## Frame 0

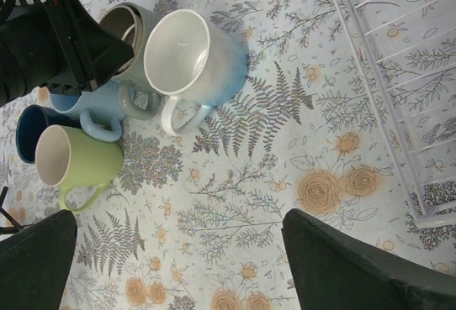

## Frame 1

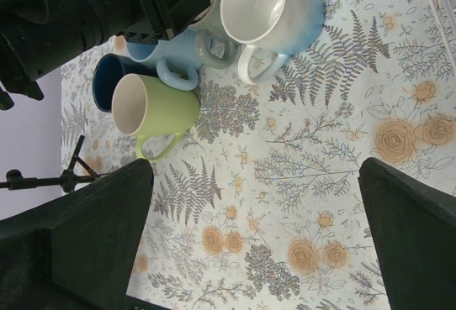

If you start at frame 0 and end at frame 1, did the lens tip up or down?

Down

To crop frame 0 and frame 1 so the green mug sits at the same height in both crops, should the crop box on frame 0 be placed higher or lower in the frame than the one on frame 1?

Lower

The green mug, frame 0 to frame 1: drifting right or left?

Right

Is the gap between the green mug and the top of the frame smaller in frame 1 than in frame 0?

Yes

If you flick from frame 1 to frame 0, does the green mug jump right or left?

Left

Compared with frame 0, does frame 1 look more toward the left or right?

Left

